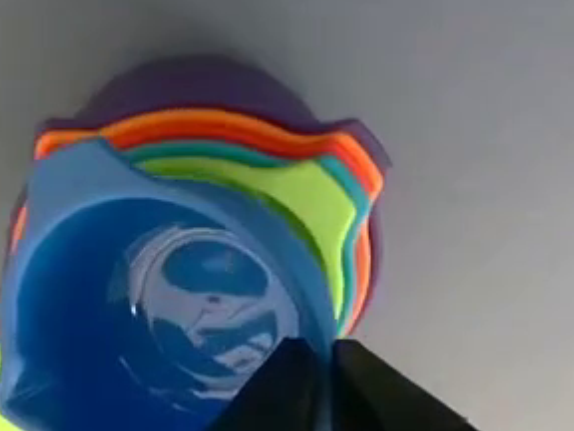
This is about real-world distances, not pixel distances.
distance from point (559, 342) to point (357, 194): 155 mm.
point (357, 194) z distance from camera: 130 mm.
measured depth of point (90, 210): 110 mm.
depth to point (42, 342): 114 mm.
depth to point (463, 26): 184 mm.
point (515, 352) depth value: 245 mm.
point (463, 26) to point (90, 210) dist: 122 mm.
